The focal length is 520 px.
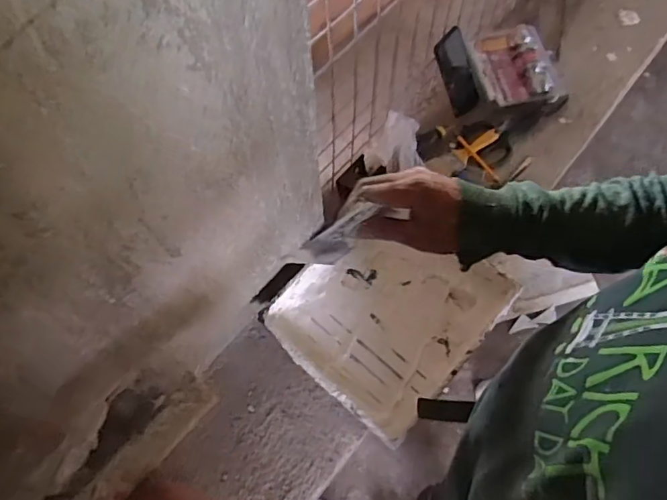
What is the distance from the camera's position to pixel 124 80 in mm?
407

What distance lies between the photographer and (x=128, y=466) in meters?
0.534

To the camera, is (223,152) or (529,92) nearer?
(223,152)

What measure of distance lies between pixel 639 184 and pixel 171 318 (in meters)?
0.541

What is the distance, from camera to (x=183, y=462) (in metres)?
0.783

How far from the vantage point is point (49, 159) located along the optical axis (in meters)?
0.400

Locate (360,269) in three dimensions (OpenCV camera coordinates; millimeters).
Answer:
(47, 35, 916)

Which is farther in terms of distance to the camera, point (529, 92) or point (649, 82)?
point (649, 82)

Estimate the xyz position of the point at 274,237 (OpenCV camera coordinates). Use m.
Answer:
(-0.089, -0.019, 0.776)

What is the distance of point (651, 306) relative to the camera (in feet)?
1.037

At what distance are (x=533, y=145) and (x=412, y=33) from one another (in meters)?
0.385

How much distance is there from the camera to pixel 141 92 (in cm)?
42.9

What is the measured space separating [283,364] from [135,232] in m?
0.417

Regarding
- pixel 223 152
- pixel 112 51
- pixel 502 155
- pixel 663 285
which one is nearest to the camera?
pixel 663 285

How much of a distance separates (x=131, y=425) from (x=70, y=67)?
0.393 metres

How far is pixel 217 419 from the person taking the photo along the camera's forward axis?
0.813 meters

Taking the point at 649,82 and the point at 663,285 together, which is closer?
the point at 663,285

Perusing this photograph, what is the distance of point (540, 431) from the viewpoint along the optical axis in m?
0.377

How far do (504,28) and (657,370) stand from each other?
3.417ft

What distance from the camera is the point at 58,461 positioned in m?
0.557

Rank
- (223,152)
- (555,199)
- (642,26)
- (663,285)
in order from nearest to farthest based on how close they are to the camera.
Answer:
(663,285) → (555,199) → (223,152) → (642,26)

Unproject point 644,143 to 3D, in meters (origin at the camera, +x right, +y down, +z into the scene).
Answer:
(1.111, -0.382, 1.858)

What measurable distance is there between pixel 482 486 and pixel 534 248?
221 mm
